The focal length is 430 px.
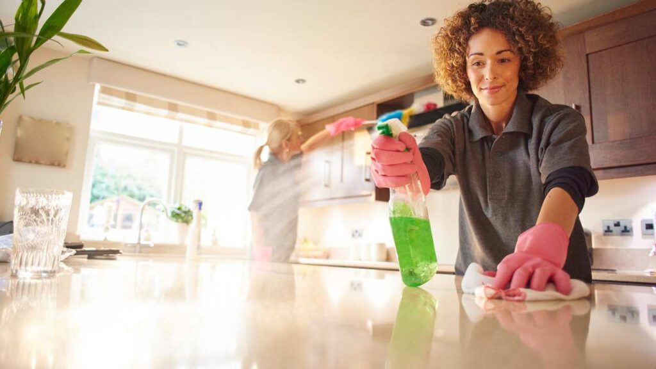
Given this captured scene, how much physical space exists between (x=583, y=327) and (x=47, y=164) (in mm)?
4051

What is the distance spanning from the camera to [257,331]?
9.3 inches

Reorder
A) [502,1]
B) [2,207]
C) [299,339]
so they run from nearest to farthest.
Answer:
1. [299,339]
2. [502,1]
3. [2,207]

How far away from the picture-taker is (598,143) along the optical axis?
7.82 ft

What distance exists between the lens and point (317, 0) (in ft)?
8.91

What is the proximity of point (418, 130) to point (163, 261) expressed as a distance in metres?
2.59

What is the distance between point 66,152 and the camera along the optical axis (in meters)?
3.59

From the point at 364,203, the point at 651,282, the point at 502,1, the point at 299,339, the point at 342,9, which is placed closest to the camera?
the point at 299,339

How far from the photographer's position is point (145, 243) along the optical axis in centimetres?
323

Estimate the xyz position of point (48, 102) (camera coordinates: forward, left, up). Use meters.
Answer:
(3.57, 2.30, 0.67)

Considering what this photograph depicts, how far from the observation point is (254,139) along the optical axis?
4.77 meters

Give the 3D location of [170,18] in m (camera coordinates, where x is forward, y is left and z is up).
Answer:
(3.00, 1.09, 1.14)

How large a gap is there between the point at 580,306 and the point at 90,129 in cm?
416

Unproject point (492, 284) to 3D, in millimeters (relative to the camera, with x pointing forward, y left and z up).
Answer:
(547, -207, -126)

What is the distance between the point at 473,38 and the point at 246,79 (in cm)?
314

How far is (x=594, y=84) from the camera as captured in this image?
2.43m

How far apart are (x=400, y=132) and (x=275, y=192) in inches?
89.8

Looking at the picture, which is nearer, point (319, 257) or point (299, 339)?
point (299, 339)

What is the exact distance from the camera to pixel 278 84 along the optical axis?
4098 millimetres

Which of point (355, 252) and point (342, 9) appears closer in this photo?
point (342, 9)

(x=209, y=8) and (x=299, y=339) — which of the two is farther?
(x=209, y=8)

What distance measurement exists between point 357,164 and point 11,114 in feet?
9.18

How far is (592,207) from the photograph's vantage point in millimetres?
2736
